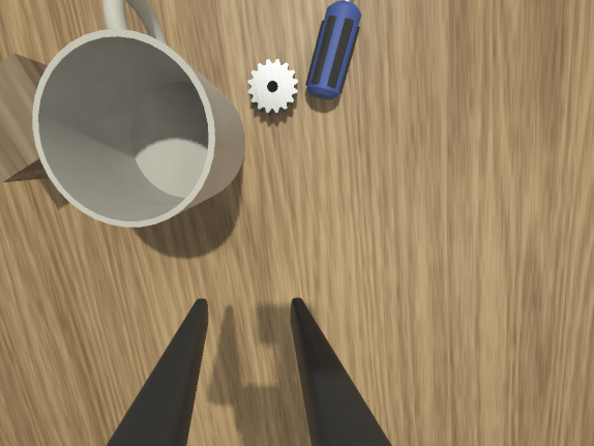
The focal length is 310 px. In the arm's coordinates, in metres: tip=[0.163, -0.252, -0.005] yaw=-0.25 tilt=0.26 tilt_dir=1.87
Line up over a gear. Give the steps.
Gear: at (270, 80)
Going straight down, the gripper lands at: (264, 258)
Gap right in the image ≈ 0.004 m
Gap up in the image ≈ 0.129 m
Image right, in the arm's axes = (cos(yaw), sin(yaw)) = (cos(-0.25), sin(-0.25)) = (0.969, -0.247)
Image up, in the arm's axes = (-sin(yaw), cos(yaw)) = (0.247, 0.969)
Move = gap right × image right + gap up × image up = 0.004 × (0.969, -0.247) + 0.129 × (0.247, 0.969) = (0.036, 0.124) m
New position = tip + move = (0.163, -0.252) + (0.036, 0.124) = (0.199, -0.128) m
Length of the move = √(0.036² + 0.124²) = 0.129 m
Lined up already (within 0.02 m)? 0.129 ≥ 0.02, so no
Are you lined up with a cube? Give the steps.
Cube: at (4, 117)
Going straight down, the gripper lands at: (264, 258)
Gap right in the image ≈ -0.153 m
Gap up in the image ≈ 0.102 m
Image right, in the arm's axes = (cos(yaw), sin(yaw)) = (cos(-0.25), sin(-0.25)) = (0.969, -0.247)
Image up, in the arm's axes = (-sin(yaw), cos(yaw)) = (0.247, 0.969)
Move = gap right × image right + gap up × image up = -0.153 × (0.969, -0.247) + 0.102 × (0.247, 0.969) = (-0.123, 0.137) m
New position = tip + move = (0.163, -0.252) + (-0.123, 0.137) = (0.040, -0.115) m
Length of the move = √((-0.123)² + 0.137²) = 0.184 m
Lined up (within 0.02 m)? 0.184 ≥ 0.02, so no
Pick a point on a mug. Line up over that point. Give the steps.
Mug: at (132, 121)
Going straight down, the gripper lands at: (264, 258)
Gap right in the image ≈ -0.099 m
Gap up in the image ≈ 0.105 m
Image right, in the arm's axes = (cos(yaw), sin(yaw)) = (cos(-0.25), sin(-0.25)) = (0.969, -0.247)
Image up, in the arm's axes = (-sin(yaw), cos(yaw)) = (0.247, 0.969)
Move = gap right × image right + gap up × image up = -0.099 × (0.969, -0.247) + 0.105 × (0.247, 0.969) = (-0.070, 0.126) m
New position = tip + move = (0.163, -0.252) + (-0.070, 0.126) = (0.093, -0.126) m
Length of the move = √((-0.070)² + 0.126²) = 0.144 m
Lined up already (within 0.02 m)? 0.144 ≥ 0.02, so no
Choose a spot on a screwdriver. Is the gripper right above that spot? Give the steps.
Screwdriver: at (334, 45)
Going straight down, the gripper lands at: (264, 258)
Gap right in the image ≈ 0.044 m
Gap up in the image ≈ 0.147 m
Image right, in the arm's axes = (cos(yaw), sin(yaw)) = (cos(-0.25), sin(-0.25)) = (0.969, -0.247)
Image up, in the arm's axes = (-sin(yaw), cos(yaw)) = (0.247, 0.969)
Move = gap right × image right + gap up × image up = 0.044 × (0.969, -0.247) + 0.147 × (0.247, 0.969) = (0.079, 0.132) m
New position = tip + move = (0.163, -0.252) + (0.079, 0.132) = (0.242, -0.120) m
Length of the move = √(0.079² + 0.132²) = 0.154 m
Lined up (within 0.02 m)? 0.154 ≥ 0.02, so no
